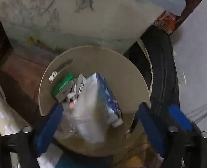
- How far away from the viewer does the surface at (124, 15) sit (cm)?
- 18.5 centimetres
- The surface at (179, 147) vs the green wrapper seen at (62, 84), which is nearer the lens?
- the surface at (179, 147)
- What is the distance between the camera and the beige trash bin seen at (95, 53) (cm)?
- 26.4 centimetres
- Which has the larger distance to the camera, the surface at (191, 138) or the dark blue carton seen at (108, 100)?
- the dark blue carton seen at (108, 100)
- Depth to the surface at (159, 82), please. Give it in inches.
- 21.3 inches
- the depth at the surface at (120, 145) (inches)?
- 8.0 inches
